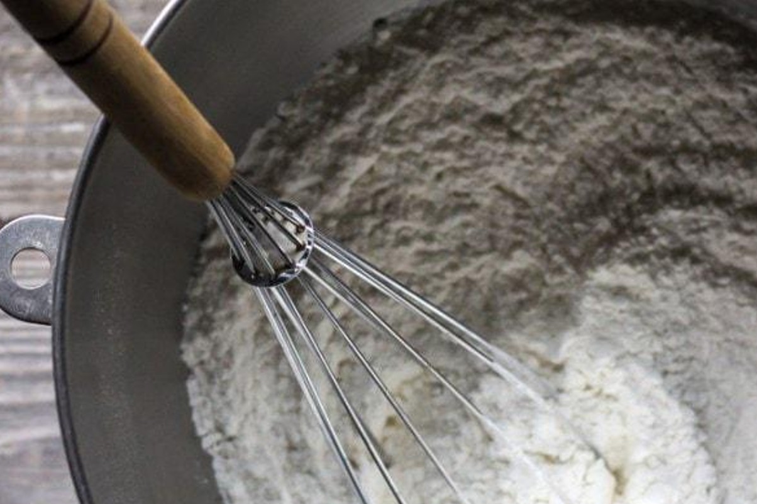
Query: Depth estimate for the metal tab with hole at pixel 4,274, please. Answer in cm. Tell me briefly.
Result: It's roughly 50.3 cm from the lens.
